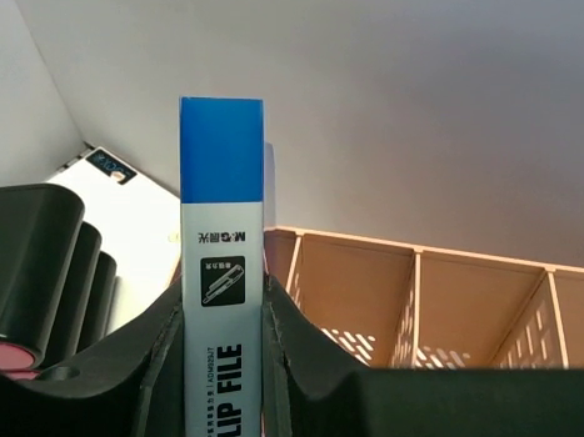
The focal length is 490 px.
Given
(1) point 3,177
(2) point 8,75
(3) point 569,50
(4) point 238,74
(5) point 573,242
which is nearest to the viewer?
(3) point 569,50

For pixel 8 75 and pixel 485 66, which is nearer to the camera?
pixel 485 66

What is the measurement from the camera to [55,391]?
0.059m

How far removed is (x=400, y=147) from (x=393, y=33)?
10.0cm

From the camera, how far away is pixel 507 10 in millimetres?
302

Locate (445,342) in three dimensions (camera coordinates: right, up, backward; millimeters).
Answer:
(128, -105, -419)

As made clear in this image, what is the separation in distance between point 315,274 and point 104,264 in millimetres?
365

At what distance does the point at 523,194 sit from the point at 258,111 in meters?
0.317

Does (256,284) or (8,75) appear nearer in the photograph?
(256,284)

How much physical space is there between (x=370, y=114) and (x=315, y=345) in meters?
0.352

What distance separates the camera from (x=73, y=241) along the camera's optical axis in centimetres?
52.1

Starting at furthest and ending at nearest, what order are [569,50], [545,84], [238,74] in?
[238,74], [545,84], [569,50]

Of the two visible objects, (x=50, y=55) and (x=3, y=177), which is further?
(x=3, y=177)

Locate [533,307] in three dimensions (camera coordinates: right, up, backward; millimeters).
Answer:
(160, -60, -337)

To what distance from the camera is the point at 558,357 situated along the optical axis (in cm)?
29.5

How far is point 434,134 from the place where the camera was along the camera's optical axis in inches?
15.46

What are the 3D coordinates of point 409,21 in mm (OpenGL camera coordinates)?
(80, 135, -345)

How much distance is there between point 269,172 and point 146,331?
1.566 feet

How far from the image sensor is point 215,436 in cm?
11.6

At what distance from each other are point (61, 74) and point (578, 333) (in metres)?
0.767

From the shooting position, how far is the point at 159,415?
0.280 feet

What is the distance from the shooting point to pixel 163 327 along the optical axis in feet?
0.321

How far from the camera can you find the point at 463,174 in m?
0.401
